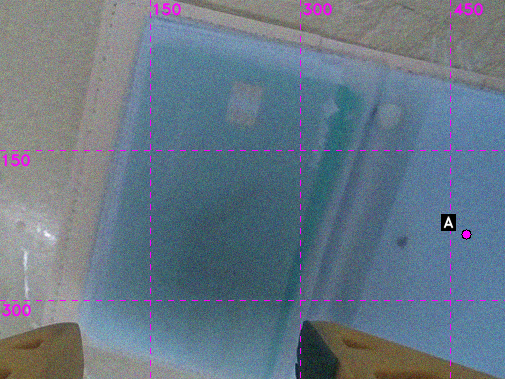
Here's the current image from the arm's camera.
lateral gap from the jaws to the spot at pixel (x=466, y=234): Right: 0.073 meters.
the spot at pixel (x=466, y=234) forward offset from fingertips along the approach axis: 0.029 meters.
